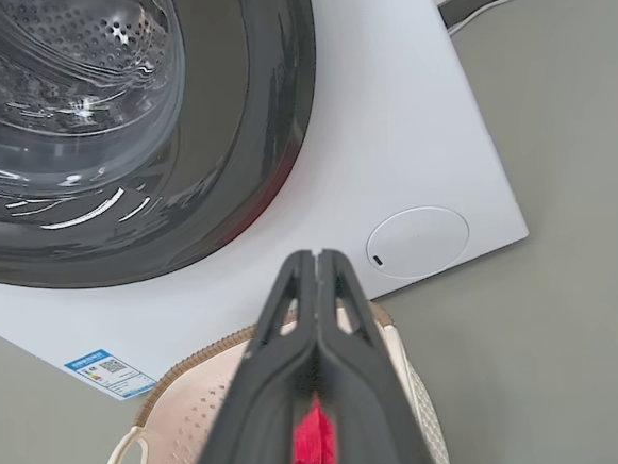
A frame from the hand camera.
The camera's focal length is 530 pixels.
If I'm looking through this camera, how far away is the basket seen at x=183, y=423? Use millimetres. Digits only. 581
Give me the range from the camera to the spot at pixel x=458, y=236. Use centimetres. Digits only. 61.3
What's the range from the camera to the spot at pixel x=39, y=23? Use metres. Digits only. 0.447
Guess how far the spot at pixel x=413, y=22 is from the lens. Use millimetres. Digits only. 425
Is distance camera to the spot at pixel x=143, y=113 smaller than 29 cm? no
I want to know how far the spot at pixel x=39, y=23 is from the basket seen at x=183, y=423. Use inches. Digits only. 16.8
